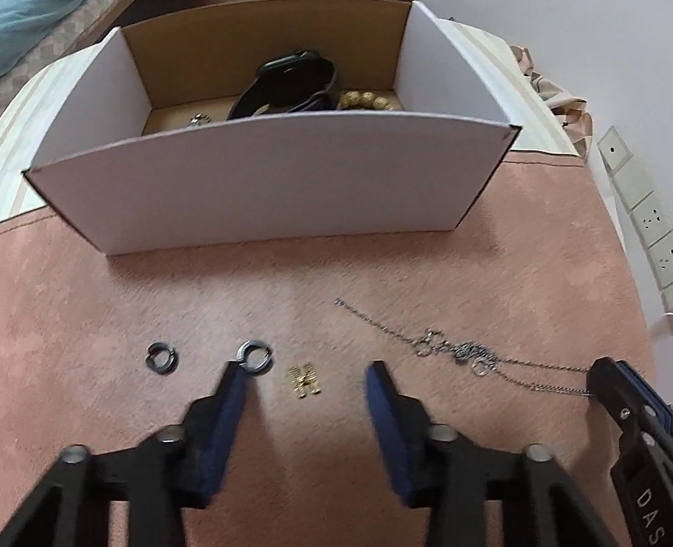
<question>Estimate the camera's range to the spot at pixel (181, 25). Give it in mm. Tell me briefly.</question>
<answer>138 millimeters.</answer>
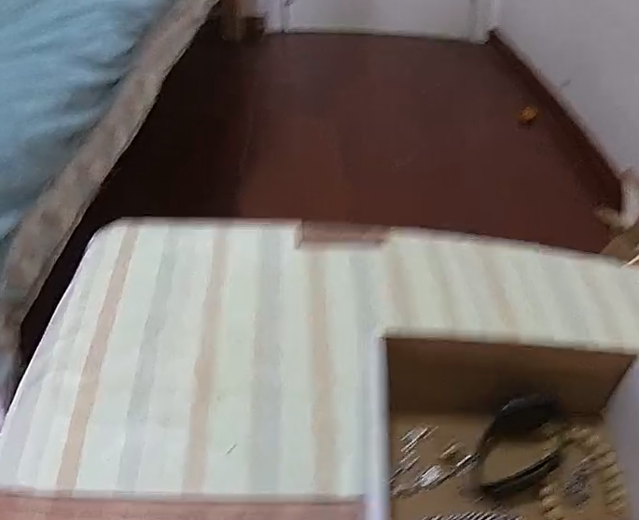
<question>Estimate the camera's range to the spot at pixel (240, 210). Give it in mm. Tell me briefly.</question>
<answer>1317 millimeters.</answer>
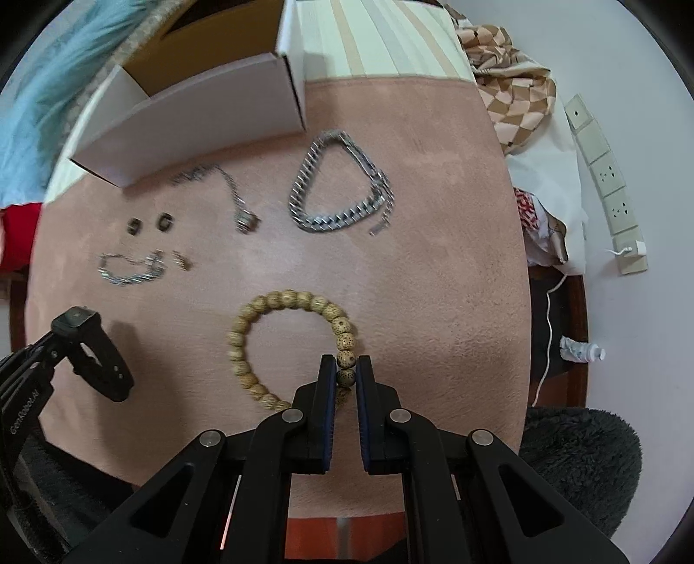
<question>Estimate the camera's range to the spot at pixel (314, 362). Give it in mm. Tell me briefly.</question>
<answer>147 millimeters.</answer>
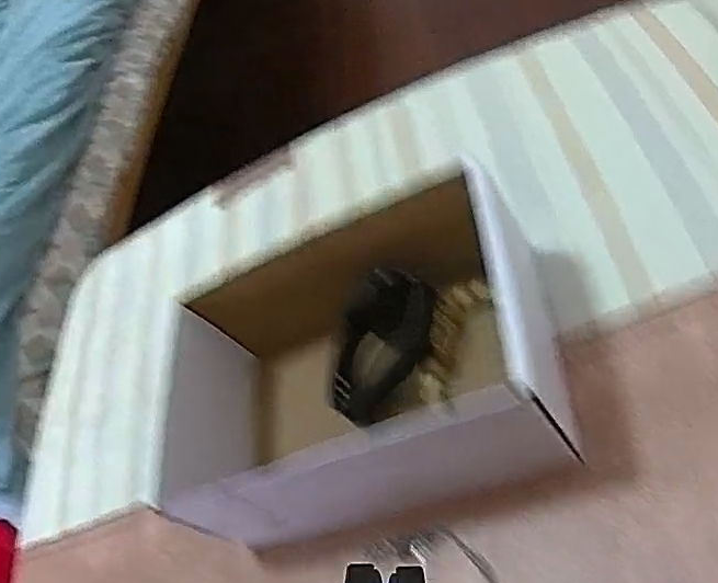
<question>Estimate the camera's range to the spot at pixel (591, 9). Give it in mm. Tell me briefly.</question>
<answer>1169 millimeters.</answer>
